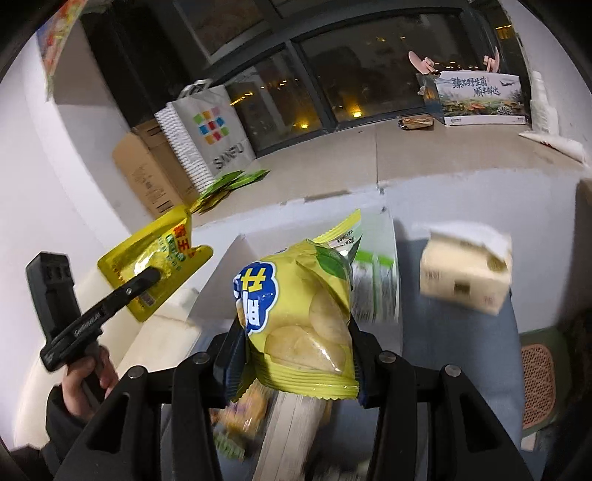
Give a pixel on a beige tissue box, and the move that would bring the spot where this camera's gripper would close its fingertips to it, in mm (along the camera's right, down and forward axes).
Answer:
[466,274], offset (210, -14, 86)

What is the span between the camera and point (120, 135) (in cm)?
67.2

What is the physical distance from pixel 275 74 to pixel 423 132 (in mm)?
611

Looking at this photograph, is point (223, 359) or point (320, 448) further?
point (320, 448)

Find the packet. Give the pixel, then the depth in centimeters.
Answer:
[163,258], 20.8 centimeters

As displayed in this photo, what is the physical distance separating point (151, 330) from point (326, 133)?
1.252 metres

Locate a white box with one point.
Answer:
(229, 274)

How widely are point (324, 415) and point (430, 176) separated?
1.231 ft

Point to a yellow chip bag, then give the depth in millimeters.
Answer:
(299, 318), 85 millimeters

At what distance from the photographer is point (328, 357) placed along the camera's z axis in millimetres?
76

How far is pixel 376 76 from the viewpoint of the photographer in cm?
57.9

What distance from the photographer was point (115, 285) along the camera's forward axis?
0.587ft

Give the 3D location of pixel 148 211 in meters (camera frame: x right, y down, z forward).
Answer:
(-0.608, -0.189, 0.815)

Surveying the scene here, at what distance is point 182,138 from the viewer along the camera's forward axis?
661mm

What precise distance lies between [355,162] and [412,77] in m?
0.517

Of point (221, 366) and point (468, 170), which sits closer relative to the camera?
point (221, 366)

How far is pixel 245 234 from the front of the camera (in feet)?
1.429

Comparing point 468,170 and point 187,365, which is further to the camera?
point 468,170

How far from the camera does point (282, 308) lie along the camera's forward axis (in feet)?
0.293

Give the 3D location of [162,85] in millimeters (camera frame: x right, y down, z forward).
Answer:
(-678, -894, 797)

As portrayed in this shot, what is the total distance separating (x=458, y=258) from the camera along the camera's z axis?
226 millimetres
